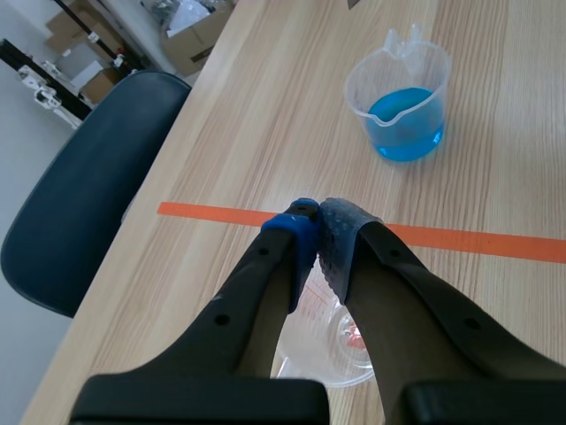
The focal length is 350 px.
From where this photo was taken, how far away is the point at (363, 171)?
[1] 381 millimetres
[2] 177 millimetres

1

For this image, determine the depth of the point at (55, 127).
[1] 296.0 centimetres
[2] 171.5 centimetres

2

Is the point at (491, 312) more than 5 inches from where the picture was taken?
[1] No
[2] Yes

2

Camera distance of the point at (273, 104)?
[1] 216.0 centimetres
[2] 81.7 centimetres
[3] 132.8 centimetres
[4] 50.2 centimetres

4

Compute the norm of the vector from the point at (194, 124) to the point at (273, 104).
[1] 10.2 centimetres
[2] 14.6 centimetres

2

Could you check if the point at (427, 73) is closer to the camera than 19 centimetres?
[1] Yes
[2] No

2

